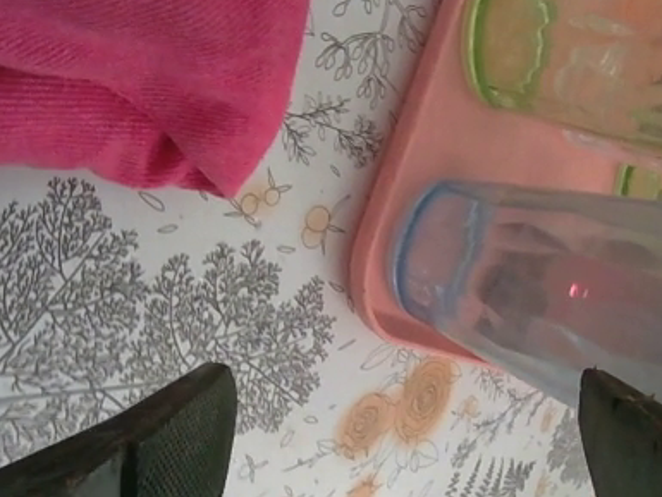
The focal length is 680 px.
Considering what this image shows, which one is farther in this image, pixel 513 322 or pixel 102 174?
pixel 513 322

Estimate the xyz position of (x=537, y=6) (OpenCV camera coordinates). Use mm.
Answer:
(75, -88, 244)

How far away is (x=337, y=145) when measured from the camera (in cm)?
23.4

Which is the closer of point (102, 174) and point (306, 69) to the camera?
point (102, 174)

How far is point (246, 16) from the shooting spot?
15.2cm

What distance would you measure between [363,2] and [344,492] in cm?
19.5

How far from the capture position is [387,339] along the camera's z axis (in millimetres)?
255

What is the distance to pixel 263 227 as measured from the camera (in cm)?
22.0

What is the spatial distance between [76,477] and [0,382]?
0.331 ft

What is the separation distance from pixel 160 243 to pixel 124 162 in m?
0.035

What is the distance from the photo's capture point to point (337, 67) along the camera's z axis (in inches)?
8.89

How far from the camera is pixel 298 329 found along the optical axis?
9.51 inches

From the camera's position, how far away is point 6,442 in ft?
0.581

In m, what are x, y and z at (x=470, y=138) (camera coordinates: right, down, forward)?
(0.058, -0.046, 0.281)

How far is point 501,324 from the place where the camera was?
225mm

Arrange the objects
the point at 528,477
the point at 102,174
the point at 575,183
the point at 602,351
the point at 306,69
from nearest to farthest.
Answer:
the point at 102,174, the point at 602,351, the point at 306,69, the point at 575,183, the point at 528,477

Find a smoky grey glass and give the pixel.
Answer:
[611,305]
